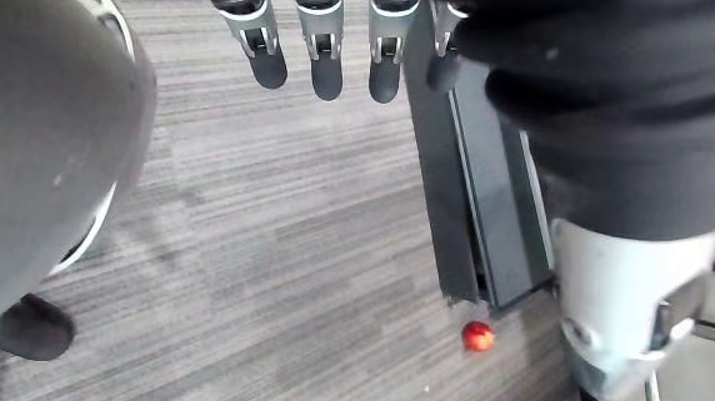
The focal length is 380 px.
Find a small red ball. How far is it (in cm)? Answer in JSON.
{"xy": [476, 334], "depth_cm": 82.1}
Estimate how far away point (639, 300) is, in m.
0.091
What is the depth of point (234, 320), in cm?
62.1
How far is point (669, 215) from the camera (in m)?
0.075
